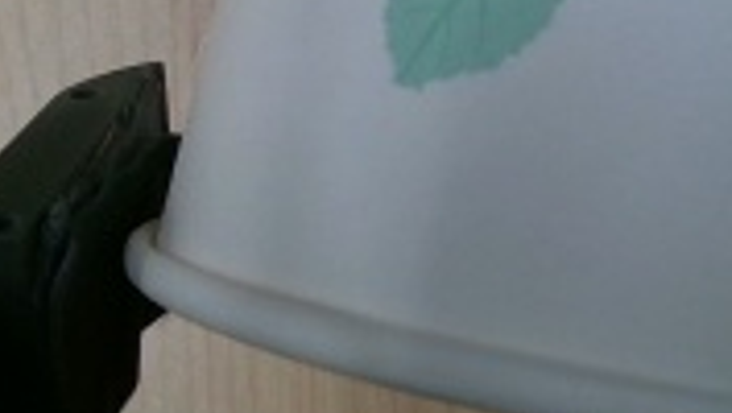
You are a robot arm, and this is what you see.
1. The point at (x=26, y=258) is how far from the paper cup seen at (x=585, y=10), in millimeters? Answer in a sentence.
The distance from the paper cup seen at (x=585, y=10) to the point at (x=26, y=258) is 45 mm.
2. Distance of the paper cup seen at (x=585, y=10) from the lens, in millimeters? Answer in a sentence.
The camera is separated from the paper cup seen at (x=585, y=10) by 53 mm.
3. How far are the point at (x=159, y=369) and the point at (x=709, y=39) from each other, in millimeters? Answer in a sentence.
The actual distance between the point at (x=159, y=369) and the point at (x=709, y=39) is close to 162 mm.
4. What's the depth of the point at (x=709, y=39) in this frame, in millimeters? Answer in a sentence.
The photo places the point at (x=709, y=39) at a depth of 53 mm.
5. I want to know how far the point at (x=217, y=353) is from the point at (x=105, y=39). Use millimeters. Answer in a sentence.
The point at (x=217, y=353) and the point at (x=105, y=39) sit about 69 mm from each other.
